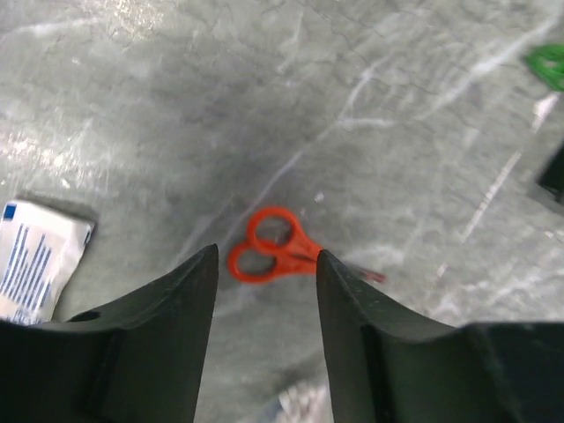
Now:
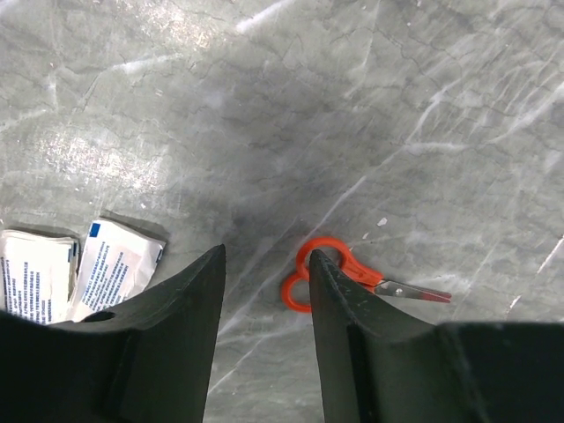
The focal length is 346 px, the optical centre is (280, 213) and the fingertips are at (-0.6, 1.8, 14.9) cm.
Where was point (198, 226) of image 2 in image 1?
[130, 206]
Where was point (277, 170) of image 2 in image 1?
[211, 146]
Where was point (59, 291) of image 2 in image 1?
out of view
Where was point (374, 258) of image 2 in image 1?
[312, 233]
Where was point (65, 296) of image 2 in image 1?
out of view
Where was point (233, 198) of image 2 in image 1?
[166, 176]
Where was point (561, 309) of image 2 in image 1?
[482, 274]
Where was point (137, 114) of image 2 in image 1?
[53, 83]
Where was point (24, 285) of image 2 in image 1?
out of view
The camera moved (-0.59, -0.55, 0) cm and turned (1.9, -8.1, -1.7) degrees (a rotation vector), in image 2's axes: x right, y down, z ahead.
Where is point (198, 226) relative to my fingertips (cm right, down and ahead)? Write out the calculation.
Same point in image 1: (130, 206)
Lens distortion: small
Without the rotation = (130, 206) rotated by (-1.9, 8.1, 1.7) degrees = (185, 214)
Disparity in x = 185 − 198 = -13 px
Pixels from centre = 185 − 280 = -95 px
Depth = (focal length × move right − pixels from centre × move ahead) ÷ disparity = (346 × (-0.59) − (-95) × 0) ÷ (-13) = (-204.14 − 0) ÷ (-13) = -204.14 ÷ (-13) = 15.7 cm
Right of the camera = (x − centre x) × depth ÷ focal length = (198 − 280) × 15.7 ÷ 346 = -3.7 cm
Down from the camera = (y − centre y) × depth ÷ focal length = (226 − 213) × 15.7 ÷ 346 = 0.6 cm
From the fingertips = (right, down, depth) − fingertips = (-3.7, 0.6, 15.7) − (-0.6, 1.8, 14.9) = (-3.1, -1.2, 0.8) cm
If I closed now, would that point be between the fingertips? maybe
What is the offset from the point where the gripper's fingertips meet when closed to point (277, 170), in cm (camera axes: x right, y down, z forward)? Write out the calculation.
Same point in image 1: (211, 146)
Lens distortion: small
Without the rotation = (211, 146) rotated by (-1.9, 8.1, 1.7) degrees = (263, 158)
Disparity in x = 263 − 277 = -14 px
Pixels from centre = 263 − 280 = -17 px
Depth = (focal length × move right − pixels from centre × move ahead) ÷ disparity = (346 × (-0.59) − (-17) × 0) ÷ (-14) = (-204.14 − 0) ÷ (-14) = -204.14 ÷ (-14) = 14.6 cm
Right of the camera = (x − centre x) × depth ÷ focal length = (277 − 280) × 14.6 ÷ 346 = -0.1 cm
Down from the camera = (y − centre y) × depth ÷ focal length = (170 − 213) × 14.6 ÷ 346 = -1.8 cm
From the fingertips = (right, down, depth) − fingertips = (-0.1, -1.8, 14.6) − (-0.6, 1.8, 14.9) = (0.5, -3.6, -0.3) cm
If I closed now, would that point be between the fingertips? no
